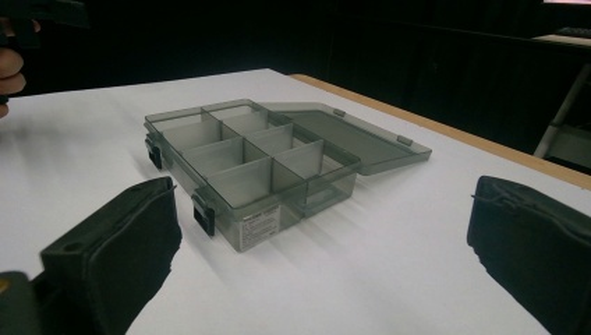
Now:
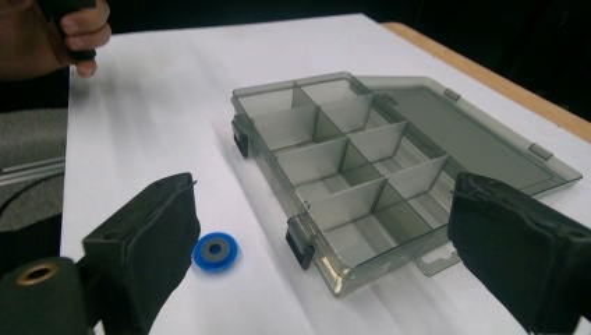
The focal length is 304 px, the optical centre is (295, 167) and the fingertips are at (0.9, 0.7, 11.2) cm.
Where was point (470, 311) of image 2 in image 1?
[351, 245]
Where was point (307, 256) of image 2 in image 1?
[208, 218]
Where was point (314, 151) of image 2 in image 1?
[215, 147]
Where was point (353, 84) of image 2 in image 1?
[253, 107]
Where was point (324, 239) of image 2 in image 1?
[219, 196]
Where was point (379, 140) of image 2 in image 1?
[274, 139]
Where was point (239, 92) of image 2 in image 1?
[151, 118]
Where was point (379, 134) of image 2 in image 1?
[271, 134]
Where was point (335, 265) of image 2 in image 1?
[228, 215]
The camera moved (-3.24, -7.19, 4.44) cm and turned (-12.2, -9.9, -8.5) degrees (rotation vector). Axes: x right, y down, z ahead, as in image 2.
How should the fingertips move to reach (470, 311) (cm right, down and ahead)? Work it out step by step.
Match in image 1: (351, 245)
Lens distortion: small
Without the rotation = (351, 245) rotated by (12.2, 9.9, 8.5) degrees = (397, 192)
Parallax in y = 192 - 311 = -119 px
Pixels from centre = 192 - 167 = 25 px
Depth = (focal length * move down - pixels from centre * move ahead) / parallax = (304 * (-7.19) - 25 * 4.44) / (-119) = (-2185.76 - 111) / (-119) = -2296.76 / (-119) = 19.3 cm
Right of the camera ≈ 11.3 cm
Down from the camera ≈ 9.3 cm
From the fingertips = (right, down, depth) - fingertips = (11.3, 9.3, 19.3) - (0.9, 0.7, 11.2) = (10.4, 8.6, 8.1) cm
Between the fingers? no
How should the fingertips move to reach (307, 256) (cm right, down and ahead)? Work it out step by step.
Match in image 1: (208, 218)
Lens distortion: small
Without the rotation = (208, 218) rotated by (12.2, 9.9, 8.5) degrees = (262, 143)
Parallax in y = 143 - 256 = -113 px
Pixels from centre = 143 - 167 = -24 px
Depth = (focal length * move down - pixels from centre * move ahead) / parallax = (304 * (-7.19) - (-24) * 4.44) / (-113) = (-2185.76 - (-106.56)) / (-113) = -2079.2 / (-113) = 18.4 cm
Right of the camera = (x - centre x) * depth / focal length = (307 - 295) * 18.4 / 304 = 0.7 cm
Down from the camera = (y - centre y) * depth / focal length = (256 - 167) * 18.4 / 304 = 5.4 cm
From the fingertips = (right, down, depth) - fingertips = (0.7, 5.4, 18.4) - (0.9, 0.7, 11.2) = (-0.2, 4.7, 7.2) cm
Between the fingers? no
